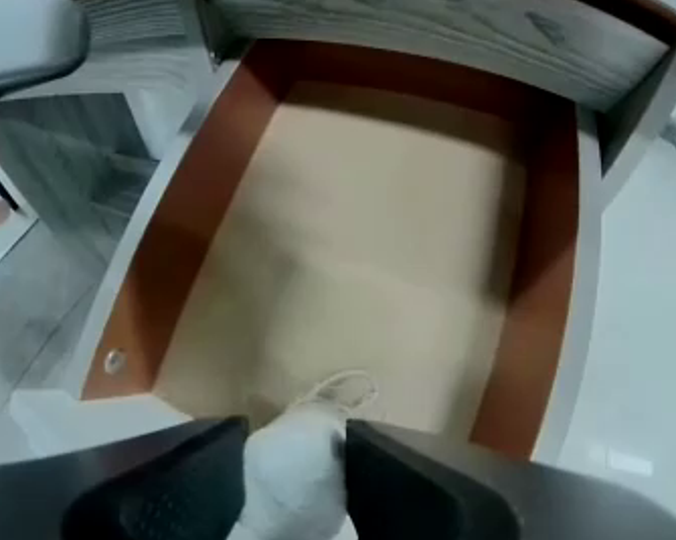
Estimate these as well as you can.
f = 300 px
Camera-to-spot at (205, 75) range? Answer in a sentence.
Its depth is about 14.5 centimetres.
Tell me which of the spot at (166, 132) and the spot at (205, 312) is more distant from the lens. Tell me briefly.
Probably the spot at (166, 132).
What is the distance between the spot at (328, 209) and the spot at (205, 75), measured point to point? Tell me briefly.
About 10.5 centimetres.
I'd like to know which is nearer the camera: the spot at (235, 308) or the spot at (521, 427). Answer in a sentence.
The spot at (521, 427) is closer.
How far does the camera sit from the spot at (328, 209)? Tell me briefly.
Estimated at 17.5 centimetres.
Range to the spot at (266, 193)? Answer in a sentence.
Its depth is about 18.0 centimetres.
